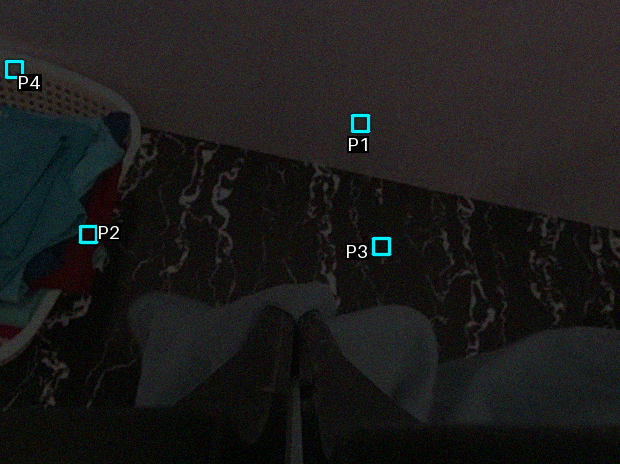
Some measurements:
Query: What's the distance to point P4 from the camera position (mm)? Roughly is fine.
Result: 644 millimeters
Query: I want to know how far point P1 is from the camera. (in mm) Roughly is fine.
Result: 723 millimeters
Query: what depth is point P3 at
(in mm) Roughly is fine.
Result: 757 millimeters
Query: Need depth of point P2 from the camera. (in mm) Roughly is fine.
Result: 535 millimeters
